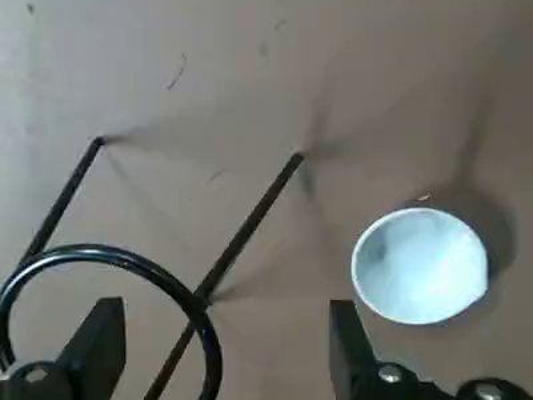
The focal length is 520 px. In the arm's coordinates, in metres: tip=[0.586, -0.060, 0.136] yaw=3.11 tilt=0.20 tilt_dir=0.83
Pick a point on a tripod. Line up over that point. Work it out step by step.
Tripod: pixel (116, 328)
Where the gripper would land: (273, 175)
Gap right in the image ≈ -0.026 m
Gap up in the image ≈ 0.008 m (measured in the arm's xy plane; from this camera angle, the point appears below the landing spot)
Image right, in the arm's axes = (cos(yaw), sin(yaw)) = (cos(3.11), sin(3.11)) = (-1.000, 0.032)
Image up, in the arm's axes = (-sin(yaw), cos(yaw)) = (-0.032, -1.000)
Move = gap right × image right + gap up × image up = -0.026 × (-1.000, 0.032) + 0.008 × (-0.032, -1.000) = (0.026, -0.009) m
New position = tip + move = (0.586, -0.060) + (0.026, -0.009) = (0.612, -0.069) m
Distance to move = √(0.026² + (-0.009)²) = 0.028 m
Already lined up (within 0.02 m)? 0.028 ≥ 0.02, so no
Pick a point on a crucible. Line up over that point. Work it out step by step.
Crucible: pixel (421, 264)
Where the gripper would land: (273, 175)
Gap right in the image ≈ 0.079 m
Gap up in the image ≈ -0.045 m
Image right, in the arm's axes = (cos(yaw), sin(yaw)) = (cos(3.11), sin(3.11)) = (-1.000, 0.032)
Image up, in the arm's axes = (-sin(yaw), cos(yaw)) = (-0.032, -1.000)
Move = gap right × image right + gap up × image up = 0.079 × (-1.000, 0.032) + (-0.045) × (-0.032, -1.000) = (-0.078, 0.048) m
New position = tip + move = (0.586, -0.060) + (-0.078, 0.048) = (0.508, -0.012) m
Distance to move = √((-0.078)² + 0.048²) = 0.092 m
Already lined up (within 0.02 m)? 0.092 ≥ 0.02, so no
